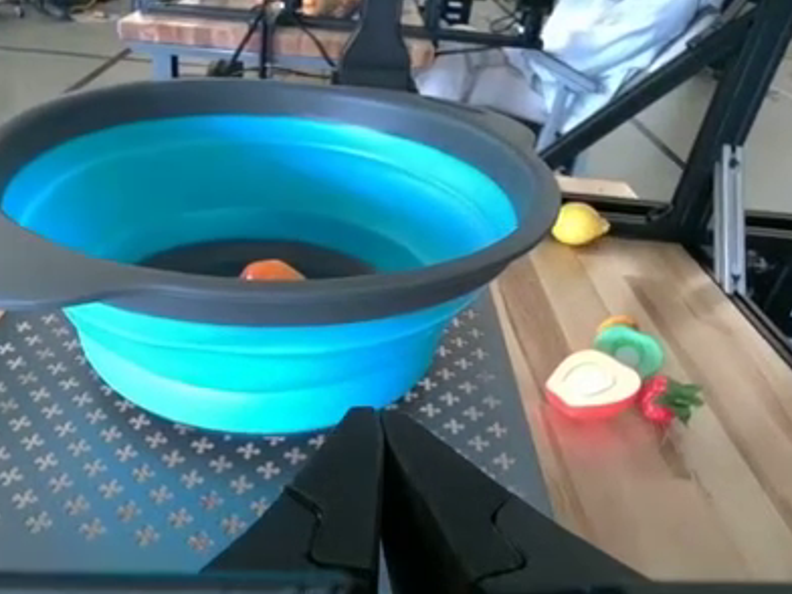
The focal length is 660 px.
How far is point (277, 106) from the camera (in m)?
0.311
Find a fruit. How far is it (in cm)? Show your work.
Pixel: (590, 388)
Edge pixels: (557, 370), (627, 405)
Size in pixels = √((627 − 557)² + (405 − 370)²) = 78 px
True size ≈ 5.4 cm
Distance = focal length × true size / size in pixels = 660 × 5.4 / 78 = 45.7 cm
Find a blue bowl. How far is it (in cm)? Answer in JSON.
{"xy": [170, 199], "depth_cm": 30.8}
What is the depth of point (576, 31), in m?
1.967
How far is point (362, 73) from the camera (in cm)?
65.4
